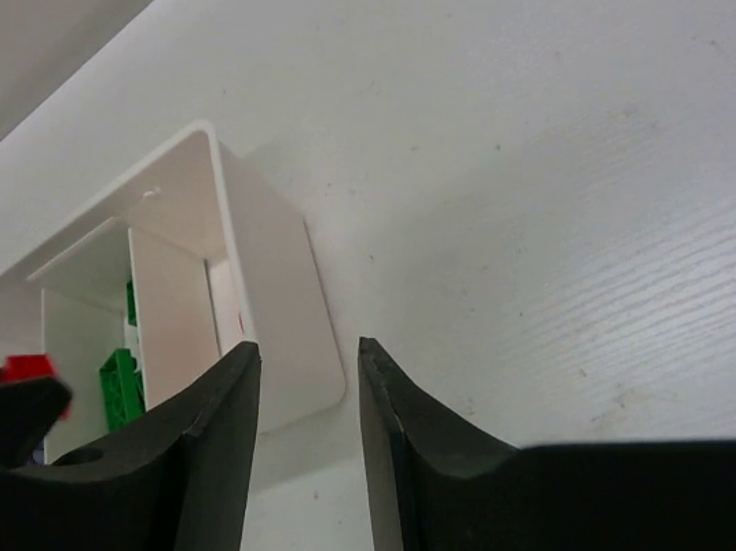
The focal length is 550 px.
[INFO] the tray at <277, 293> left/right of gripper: Left.
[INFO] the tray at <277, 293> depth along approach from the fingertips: 7 cm.
